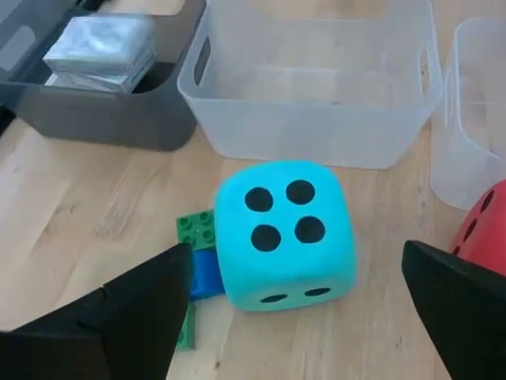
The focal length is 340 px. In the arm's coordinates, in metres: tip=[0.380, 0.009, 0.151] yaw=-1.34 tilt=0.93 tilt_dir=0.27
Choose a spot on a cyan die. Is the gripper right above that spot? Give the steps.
Cyan die: pixel (283, 248)
Going straight down, the gripper lands at: (291, 341)
Gap right in the picture ~ -0.004 m
Gap up in the picture ~ 0.035 m
Picture right, in the arm's axes = (cos(yaw), sin(yaw)) = (cos(-1.34), sin(-1.34)) = (0.229, -0.973)
Picture up, in the arm's axes = (-sin(yaw), cos(yaw)) = (0.973, 0.229)
Move = gap right * picture right + gap up * picture up = -0.004 * (0.229, -0.973) + 0.035 * (0.973, 0.229) = (0.033, 0.012) m
New position = tip + move = (0.380, 0.009) + (0.033, 0.012) = (0.413, 0.021) m
Distance to move = sqrt(0.033**2 + 0.012**2) = 0.035 m
Lined up (within 0.02 m)? 0.035 >= 0.02, so no
